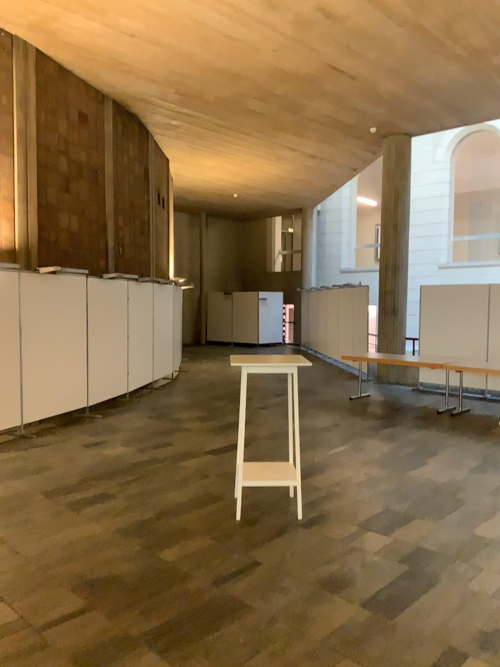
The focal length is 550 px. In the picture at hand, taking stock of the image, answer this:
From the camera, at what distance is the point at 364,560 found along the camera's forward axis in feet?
11.5

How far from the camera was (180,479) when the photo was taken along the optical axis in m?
4.89

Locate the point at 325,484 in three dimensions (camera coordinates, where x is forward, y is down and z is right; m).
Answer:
(4.82, 1.38, 0.67)

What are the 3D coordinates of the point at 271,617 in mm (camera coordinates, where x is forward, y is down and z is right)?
(2848, 1495, 112)

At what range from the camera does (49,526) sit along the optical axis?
3.94 meters

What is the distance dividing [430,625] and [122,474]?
118 inches

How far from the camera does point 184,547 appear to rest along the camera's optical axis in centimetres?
364

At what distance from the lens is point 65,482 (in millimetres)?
4805

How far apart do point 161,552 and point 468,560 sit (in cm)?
195

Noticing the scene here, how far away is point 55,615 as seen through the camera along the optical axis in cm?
284

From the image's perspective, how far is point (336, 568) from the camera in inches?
133

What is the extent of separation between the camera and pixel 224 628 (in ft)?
9.02

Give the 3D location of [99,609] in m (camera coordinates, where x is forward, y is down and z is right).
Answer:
(2.90, 1.48, -0.78)

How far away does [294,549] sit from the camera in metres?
3.63
